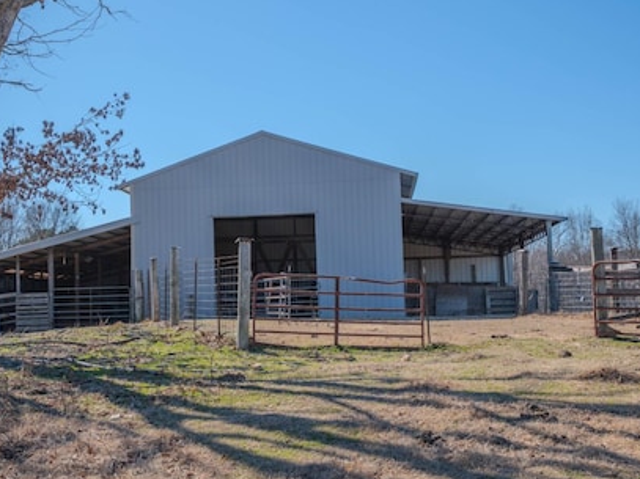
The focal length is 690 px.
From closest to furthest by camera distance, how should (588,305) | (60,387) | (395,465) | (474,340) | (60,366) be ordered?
(395,465)
(60,387)
(60,366)
(474,340)
(588,305)

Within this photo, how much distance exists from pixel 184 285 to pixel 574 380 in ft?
47.8

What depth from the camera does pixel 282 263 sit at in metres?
28.0

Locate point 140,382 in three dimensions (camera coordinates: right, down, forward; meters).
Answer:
(-2.06, 1.65, 7.79)

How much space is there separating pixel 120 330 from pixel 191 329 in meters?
1.61

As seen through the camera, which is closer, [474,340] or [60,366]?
[60,366]

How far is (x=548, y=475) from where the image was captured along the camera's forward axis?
4.69m

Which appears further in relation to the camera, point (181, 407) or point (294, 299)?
point (294, 299)

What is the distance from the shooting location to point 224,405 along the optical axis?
6610 mm

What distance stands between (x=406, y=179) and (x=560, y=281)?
19.1 ft

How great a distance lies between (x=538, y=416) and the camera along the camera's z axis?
19.8 feet

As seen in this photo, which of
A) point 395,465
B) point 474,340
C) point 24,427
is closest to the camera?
point 395,465

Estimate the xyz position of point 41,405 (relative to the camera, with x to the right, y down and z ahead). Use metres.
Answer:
(-2.74, 1.65, 6.61)

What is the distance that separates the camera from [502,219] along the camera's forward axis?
83.8 feet

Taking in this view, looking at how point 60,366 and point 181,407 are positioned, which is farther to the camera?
point 60,366

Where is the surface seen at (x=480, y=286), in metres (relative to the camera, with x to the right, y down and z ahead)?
(7.29, 2.16, 32.34)

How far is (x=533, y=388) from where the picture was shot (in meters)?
7.20

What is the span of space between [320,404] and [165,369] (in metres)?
2.84

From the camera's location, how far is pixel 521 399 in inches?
264

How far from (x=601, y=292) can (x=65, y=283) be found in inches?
1098

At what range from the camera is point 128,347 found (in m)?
11.0

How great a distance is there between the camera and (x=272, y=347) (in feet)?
36.3

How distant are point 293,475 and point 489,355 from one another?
5832 mm
